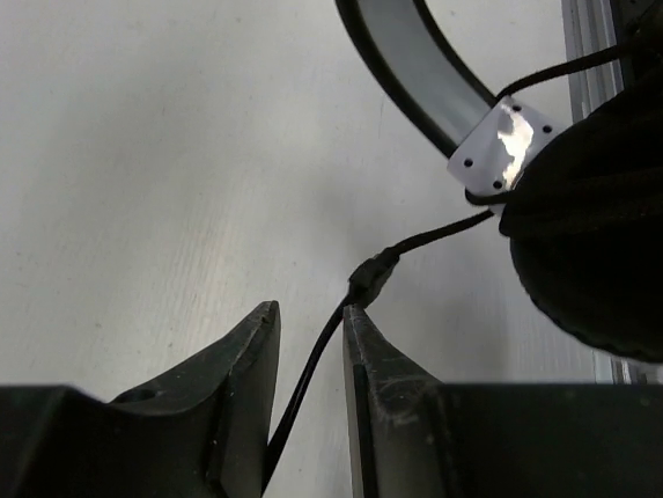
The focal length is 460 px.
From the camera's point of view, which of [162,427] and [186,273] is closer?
[162,427]

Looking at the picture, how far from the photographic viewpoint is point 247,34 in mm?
337

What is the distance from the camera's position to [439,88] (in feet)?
0.645

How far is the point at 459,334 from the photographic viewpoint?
27.3 cm

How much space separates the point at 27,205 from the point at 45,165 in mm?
28

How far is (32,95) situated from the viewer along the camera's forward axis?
282 mm

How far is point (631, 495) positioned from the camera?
1.16 inches

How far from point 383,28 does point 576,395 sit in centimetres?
17.7

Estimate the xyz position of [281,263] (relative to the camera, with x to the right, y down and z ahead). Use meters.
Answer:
(-0.029, 0.009, 0.269)

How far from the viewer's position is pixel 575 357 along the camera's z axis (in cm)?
28.3

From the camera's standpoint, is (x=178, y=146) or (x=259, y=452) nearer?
(x=259, y=452)

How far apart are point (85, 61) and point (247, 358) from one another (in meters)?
0.290

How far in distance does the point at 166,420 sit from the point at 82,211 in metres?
0.247

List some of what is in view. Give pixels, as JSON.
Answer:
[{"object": "thin black cord", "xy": [428, 239]}]

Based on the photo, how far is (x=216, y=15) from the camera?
1.109ft

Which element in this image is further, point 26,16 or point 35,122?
point 26,16

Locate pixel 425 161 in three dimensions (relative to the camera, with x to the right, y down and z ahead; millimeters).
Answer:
(66, -61, 321)

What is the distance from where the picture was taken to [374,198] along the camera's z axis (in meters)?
0.300
